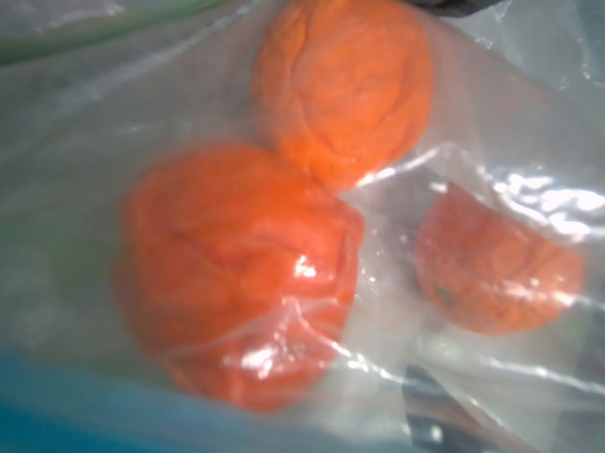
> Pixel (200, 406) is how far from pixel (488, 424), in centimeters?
roughly 17.8 centimeters
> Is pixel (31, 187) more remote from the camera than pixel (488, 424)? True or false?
false
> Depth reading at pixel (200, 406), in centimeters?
roughly 7.9 centimeters
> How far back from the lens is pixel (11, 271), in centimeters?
roughly 9.3 centimeters
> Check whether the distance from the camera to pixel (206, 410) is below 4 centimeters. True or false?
false
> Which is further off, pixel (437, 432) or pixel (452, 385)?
pixel (452, 385)
